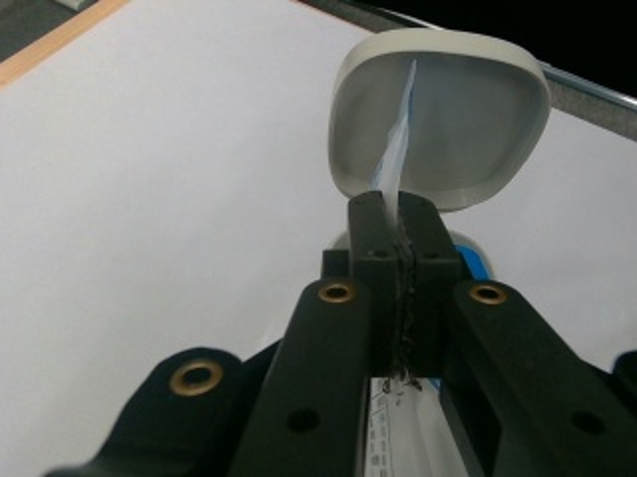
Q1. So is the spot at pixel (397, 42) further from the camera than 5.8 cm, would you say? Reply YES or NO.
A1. YES.

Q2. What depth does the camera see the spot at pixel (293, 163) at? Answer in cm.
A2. About 32.9 cm from the camera.

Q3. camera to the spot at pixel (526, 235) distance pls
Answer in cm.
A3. The spot at pixel (526, 235) sits about 30.6 cm away.

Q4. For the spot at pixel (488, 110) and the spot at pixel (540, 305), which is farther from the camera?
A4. I think the spot at pixel (540, 305).

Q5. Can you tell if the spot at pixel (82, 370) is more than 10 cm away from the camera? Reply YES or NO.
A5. YES.

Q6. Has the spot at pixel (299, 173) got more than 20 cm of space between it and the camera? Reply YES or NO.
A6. YES.

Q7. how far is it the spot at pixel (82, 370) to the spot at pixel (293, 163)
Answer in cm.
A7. Somewhere around 18.9 cm.

